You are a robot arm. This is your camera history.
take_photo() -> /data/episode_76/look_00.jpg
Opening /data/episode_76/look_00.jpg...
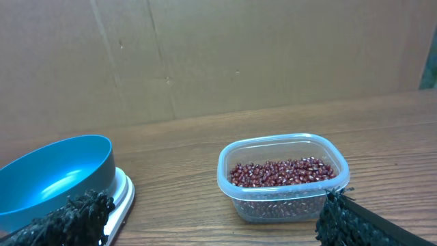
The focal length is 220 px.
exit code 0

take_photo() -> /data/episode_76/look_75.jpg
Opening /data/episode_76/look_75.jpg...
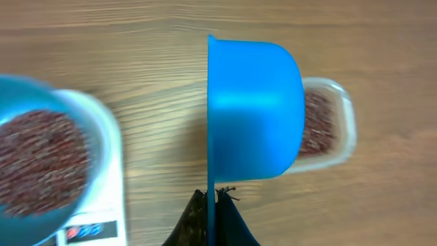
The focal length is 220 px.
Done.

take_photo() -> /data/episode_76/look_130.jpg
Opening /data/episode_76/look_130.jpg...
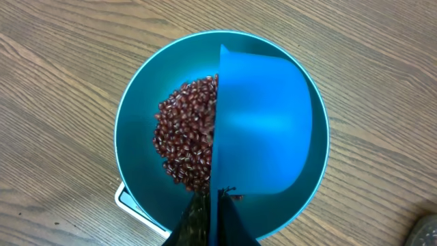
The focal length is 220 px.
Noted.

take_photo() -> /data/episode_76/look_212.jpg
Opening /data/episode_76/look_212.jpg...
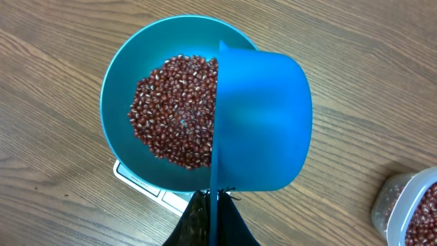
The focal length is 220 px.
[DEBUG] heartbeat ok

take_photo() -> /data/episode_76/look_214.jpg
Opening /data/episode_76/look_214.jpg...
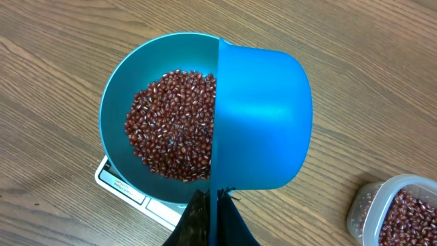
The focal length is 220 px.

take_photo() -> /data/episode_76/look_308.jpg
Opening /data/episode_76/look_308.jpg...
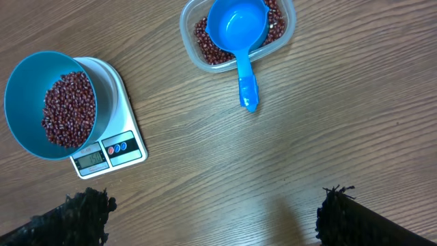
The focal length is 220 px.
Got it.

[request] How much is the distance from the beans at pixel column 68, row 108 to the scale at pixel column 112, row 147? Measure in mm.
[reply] 101
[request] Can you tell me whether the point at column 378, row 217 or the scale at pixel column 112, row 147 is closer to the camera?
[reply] point at column 378, row 217
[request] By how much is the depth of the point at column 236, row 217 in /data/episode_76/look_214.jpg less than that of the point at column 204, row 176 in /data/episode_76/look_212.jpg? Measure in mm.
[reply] 162
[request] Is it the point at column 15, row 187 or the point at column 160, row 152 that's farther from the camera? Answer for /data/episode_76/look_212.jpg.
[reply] point at column 15, row 187
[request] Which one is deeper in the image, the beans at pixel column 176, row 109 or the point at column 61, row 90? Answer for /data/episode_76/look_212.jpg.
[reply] point at column 61, row 90
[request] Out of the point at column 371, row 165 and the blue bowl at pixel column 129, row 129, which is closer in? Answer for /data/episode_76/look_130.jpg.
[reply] blue bowl at pixel column 129, row 129
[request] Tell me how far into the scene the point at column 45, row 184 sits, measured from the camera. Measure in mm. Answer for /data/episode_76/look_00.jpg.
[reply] 360
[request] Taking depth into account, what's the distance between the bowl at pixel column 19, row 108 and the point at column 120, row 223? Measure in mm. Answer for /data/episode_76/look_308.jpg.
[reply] 275
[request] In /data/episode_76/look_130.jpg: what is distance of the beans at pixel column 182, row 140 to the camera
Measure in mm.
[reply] 210
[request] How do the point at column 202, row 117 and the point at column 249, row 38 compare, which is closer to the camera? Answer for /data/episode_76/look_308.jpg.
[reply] point at column 249, row 38
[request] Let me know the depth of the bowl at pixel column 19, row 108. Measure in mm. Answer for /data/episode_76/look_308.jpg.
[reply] 367
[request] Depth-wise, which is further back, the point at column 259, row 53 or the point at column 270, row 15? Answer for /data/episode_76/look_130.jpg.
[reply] point at column 270, row 15
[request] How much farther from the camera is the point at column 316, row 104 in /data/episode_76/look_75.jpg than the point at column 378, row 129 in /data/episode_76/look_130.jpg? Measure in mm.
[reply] 48
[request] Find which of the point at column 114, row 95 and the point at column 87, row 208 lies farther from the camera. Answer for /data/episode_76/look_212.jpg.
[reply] point at column 87, row 208
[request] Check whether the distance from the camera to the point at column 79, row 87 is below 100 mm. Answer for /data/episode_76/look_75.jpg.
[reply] no
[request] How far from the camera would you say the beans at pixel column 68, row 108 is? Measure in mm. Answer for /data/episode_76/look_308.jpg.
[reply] 388
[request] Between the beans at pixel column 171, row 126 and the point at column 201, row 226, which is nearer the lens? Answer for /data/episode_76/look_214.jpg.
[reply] point at column 201, row 226
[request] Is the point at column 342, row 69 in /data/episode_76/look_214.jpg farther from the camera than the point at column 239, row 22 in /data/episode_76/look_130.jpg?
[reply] yes
